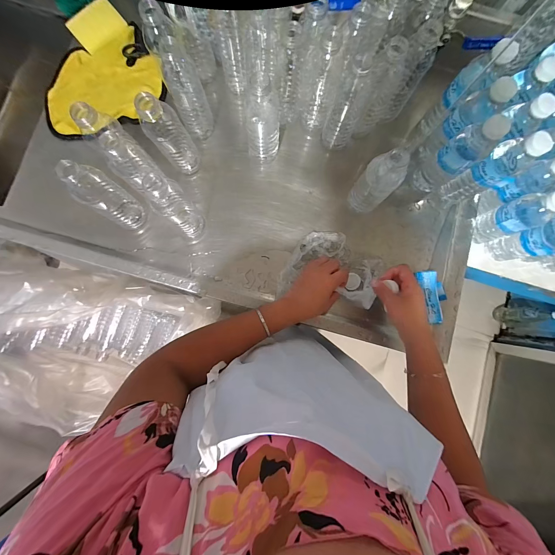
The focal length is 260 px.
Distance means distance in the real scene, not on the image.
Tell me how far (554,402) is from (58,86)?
2503 mm

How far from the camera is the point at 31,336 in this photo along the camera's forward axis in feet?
2.20

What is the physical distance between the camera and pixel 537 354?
117.2 cm

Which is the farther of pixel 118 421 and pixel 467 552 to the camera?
pixel 118 421

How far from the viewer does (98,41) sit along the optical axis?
0.52 m

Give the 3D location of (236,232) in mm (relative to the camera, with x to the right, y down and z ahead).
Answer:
(-84, -92, 526)

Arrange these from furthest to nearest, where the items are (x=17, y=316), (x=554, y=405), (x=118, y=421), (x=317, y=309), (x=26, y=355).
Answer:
(x=554, y=405) > (x=26, y=355) > (x=17, y=316) > (x=317, y=309) > (x=118, y=421)

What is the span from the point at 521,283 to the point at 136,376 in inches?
29.25

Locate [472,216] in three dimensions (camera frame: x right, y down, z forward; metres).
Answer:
(0.386, -0.121, 0.512)

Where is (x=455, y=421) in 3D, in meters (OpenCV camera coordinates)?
(0.246, 0.199, 0.357)

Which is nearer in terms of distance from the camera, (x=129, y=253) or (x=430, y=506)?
(x=430, y=506)

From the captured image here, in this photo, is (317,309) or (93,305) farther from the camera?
(93,305)

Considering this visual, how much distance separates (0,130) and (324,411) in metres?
1.37

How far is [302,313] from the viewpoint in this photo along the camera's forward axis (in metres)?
0.41

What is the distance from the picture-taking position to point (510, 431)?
1550mm

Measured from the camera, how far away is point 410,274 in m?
0.41

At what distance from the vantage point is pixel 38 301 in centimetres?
64.2

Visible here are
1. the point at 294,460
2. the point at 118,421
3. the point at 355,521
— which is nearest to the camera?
the point at 355,521

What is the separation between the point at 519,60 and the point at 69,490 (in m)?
0.78

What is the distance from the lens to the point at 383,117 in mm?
517

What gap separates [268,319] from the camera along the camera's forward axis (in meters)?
0.41

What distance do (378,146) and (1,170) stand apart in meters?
1.24

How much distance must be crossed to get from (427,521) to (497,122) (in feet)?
1.51
